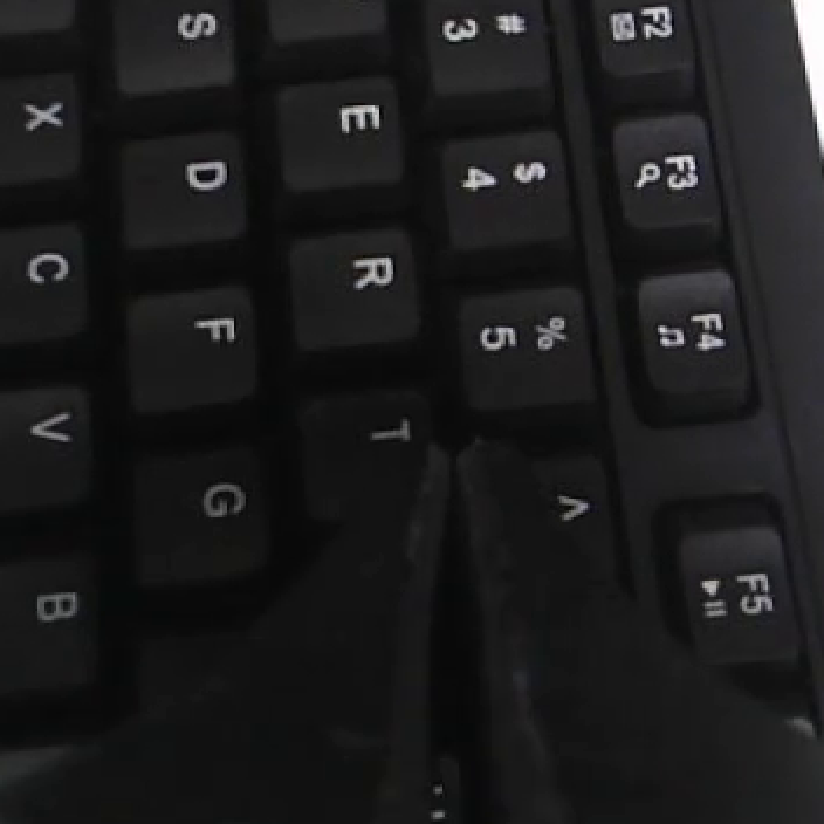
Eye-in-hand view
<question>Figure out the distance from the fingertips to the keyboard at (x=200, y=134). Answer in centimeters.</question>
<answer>6.0 cm.</answer>
